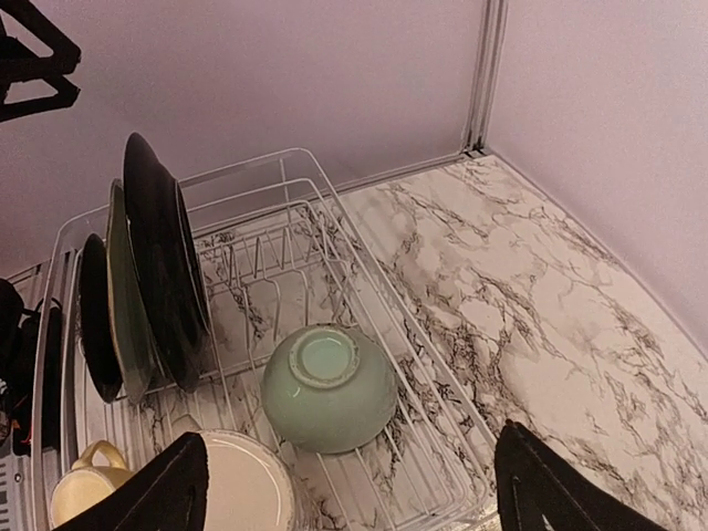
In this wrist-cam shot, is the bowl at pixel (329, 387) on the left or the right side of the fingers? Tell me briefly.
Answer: Easy: left.
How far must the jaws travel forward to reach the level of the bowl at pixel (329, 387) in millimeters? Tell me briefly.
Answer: Roughly 136mm.
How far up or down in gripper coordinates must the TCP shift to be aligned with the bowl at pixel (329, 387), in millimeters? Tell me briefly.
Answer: It's 107mm down.
